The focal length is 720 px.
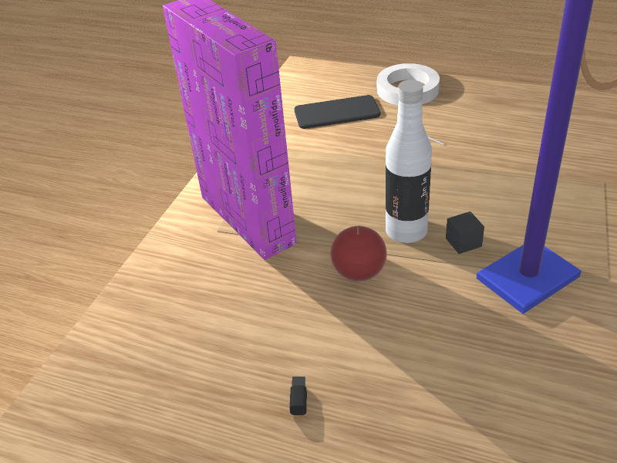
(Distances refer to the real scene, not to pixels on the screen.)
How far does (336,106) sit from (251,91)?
466 millimetres

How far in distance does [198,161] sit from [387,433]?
0.493 metres

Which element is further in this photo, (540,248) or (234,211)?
(234,211)

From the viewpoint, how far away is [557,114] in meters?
0.765

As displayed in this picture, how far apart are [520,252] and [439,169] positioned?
0.755 feet

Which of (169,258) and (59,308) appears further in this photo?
(59,308)

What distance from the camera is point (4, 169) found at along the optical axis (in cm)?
250.1

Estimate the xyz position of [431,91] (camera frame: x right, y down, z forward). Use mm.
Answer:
(219, -249, 1280)

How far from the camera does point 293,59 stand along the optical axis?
1445 millimetres

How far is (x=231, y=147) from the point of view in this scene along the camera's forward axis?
3.034ft

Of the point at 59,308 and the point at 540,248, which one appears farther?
the point at 59,308

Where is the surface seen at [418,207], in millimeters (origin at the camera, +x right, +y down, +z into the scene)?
(148, -32, 970)

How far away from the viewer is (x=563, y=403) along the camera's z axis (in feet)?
2.605

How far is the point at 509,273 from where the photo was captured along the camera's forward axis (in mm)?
929

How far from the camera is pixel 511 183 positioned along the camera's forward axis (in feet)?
3.591

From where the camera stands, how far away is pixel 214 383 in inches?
33.33

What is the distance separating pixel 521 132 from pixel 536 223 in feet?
1.238

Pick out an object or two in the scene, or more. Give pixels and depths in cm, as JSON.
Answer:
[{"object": "phone", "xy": [336, 111], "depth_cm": 127.0}, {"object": "bottle", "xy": [408, 169], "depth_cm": 92.6}, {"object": "cube", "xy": [464, 232], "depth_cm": 96.2}]
